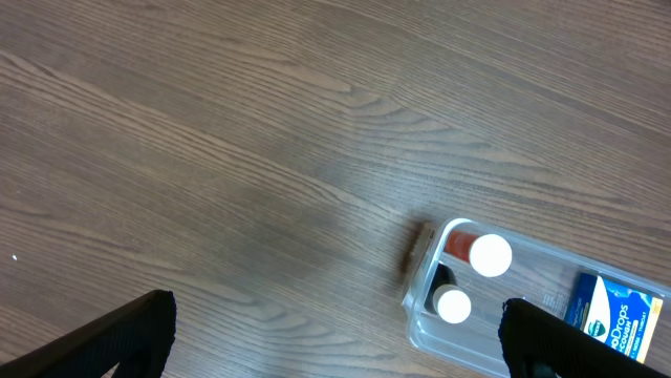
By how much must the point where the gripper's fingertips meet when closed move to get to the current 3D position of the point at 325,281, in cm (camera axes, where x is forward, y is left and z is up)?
(31.7, 1.3, -7.7)

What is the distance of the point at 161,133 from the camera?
0.411m

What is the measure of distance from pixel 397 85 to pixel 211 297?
343 millimetres

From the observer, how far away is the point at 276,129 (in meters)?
0.414

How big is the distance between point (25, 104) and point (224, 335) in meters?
0.370

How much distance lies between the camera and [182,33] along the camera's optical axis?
415 millimetres

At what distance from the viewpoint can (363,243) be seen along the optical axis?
414mm

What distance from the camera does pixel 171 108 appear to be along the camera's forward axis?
0.412m

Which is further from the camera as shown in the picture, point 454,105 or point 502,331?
point 454,105

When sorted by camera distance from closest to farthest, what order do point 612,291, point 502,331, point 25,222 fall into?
point 502,331, point 612,291, point 25,222

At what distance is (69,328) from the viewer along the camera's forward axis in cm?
40.5

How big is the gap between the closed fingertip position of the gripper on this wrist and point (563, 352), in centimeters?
5.4

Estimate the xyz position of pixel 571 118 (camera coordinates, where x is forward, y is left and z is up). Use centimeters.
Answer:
(42.3, -29.5, 9.0)

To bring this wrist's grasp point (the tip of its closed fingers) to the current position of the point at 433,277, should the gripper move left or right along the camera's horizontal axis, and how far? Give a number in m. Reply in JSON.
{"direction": "right", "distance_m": 0.099}

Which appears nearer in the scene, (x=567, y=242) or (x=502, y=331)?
(x=502, y=331)

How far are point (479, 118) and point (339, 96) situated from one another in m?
0.176

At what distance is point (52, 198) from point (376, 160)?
39.5 cm

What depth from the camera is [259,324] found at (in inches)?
16.11

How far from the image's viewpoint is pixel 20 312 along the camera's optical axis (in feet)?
1.326

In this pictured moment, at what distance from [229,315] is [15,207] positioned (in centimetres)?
28.9

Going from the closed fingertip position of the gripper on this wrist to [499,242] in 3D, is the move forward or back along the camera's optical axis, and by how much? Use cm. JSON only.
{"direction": "forward", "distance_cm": 18.2}

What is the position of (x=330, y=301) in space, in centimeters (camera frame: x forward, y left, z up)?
(41.1, 0.8, -13.5)

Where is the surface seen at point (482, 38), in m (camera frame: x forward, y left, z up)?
(0.423, -0.182, 0.190)

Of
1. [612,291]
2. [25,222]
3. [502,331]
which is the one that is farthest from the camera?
[25,222]

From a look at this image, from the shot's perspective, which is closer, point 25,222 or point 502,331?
point 502,331

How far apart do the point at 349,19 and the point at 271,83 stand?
0.126m

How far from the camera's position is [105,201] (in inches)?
16.08
